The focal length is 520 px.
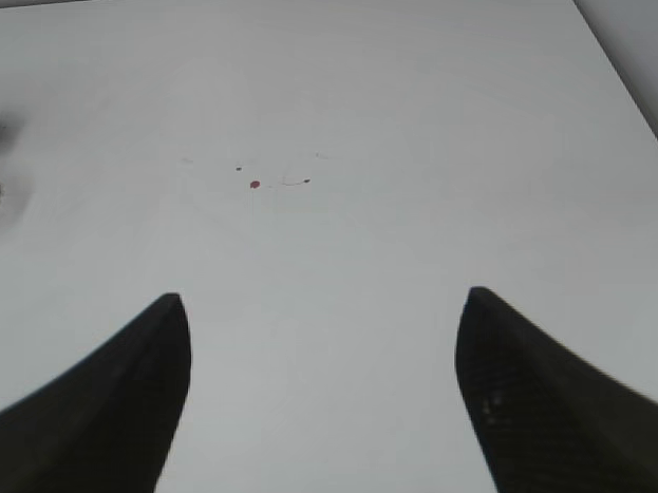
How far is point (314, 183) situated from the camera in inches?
17.20

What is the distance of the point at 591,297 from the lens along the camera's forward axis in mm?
362

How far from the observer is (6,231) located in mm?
429

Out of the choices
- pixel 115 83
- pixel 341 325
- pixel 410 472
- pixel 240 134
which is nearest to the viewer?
pixel 410 472

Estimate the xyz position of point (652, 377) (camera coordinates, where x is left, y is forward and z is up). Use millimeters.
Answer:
(-201, 328, -81)

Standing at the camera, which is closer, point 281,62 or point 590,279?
point 590,279

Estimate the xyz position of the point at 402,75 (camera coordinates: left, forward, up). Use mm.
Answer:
(-74, 511, 170)

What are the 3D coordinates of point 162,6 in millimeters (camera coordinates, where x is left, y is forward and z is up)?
(199, 613, 286)

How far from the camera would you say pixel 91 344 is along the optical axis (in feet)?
1.199

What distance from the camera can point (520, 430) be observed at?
9.3cm

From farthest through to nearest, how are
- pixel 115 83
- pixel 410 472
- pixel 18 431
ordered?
pixel 115 83 → pixel 410 472 → pixel 18 431

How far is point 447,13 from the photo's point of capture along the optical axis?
0.567 metres

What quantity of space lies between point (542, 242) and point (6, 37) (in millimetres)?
619

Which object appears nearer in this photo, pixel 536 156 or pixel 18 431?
pixel 18 431

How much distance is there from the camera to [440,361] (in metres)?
0.342

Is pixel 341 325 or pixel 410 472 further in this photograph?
pixel 341 325

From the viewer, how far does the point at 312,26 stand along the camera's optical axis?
0.569 m

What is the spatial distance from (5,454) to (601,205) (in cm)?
42.7

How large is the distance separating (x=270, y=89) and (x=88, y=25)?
258 mm

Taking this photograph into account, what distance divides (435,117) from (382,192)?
10.2 cm

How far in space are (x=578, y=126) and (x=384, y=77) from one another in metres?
0.184

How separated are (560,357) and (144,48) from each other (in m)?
0.584

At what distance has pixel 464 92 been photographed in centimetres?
49.0
